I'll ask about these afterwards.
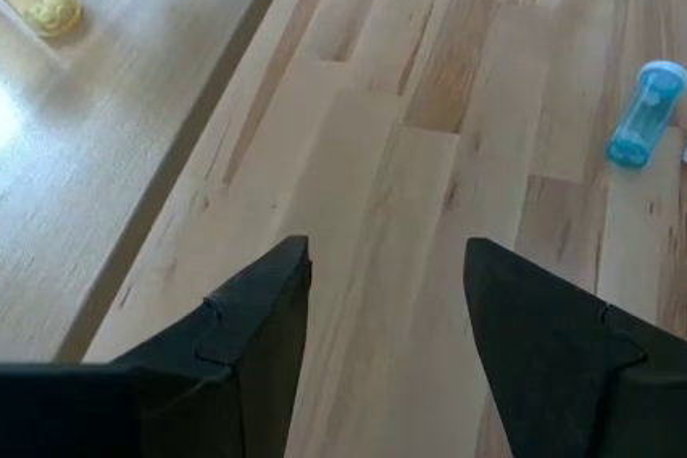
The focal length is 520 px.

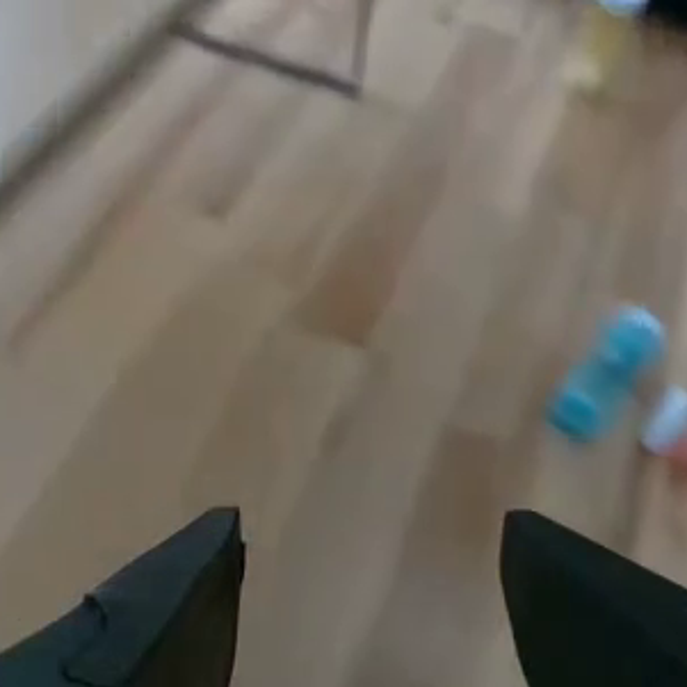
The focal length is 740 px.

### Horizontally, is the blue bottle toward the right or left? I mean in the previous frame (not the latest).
right

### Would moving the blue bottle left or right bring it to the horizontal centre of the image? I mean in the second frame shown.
left

